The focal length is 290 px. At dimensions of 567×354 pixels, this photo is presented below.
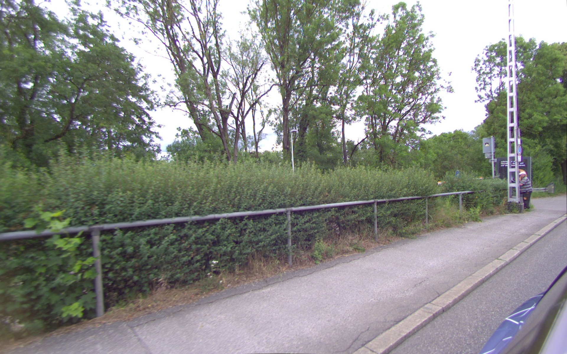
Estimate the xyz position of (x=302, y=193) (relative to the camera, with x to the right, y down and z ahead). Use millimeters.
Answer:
(382, 323, 4934)

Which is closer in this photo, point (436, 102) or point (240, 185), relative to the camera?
point (240, 185)

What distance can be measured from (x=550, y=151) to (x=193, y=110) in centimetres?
3263

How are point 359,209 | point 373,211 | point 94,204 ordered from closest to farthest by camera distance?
point 94,204 < point 359,209 < point 373,211

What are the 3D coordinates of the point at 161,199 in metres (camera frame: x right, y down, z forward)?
(-1.40, 0.30, 3.48)

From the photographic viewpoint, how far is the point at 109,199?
117 inches

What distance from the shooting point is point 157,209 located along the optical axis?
3.38 m

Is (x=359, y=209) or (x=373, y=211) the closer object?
(x=359, y=209)

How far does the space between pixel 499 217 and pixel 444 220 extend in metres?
3.34

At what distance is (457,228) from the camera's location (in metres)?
7.85

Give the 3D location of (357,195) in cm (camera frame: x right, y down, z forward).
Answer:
(157, 43, 594)

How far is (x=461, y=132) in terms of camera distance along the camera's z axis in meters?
74.8

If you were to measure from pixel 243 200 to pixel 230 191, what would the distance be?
0.24 metres

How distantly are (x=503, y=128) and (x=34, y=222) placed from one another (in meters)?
32.4

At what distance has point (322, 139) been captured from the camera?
111 ft

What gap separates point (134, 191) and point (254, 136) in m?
31.1

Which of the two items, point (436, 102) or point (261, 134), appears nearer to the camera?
point (436, 102)

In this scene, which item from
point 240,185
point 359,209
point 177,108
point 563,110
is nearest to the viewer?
point 240,185

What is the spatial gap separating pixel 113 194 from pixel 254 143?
32994mm

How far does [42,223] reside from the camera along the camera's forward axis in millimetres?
2661

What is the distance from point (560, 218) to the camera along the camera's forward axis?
32.9 feet

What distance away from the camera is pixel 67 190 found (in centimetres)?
300

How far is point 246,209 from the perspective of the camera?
4180mm
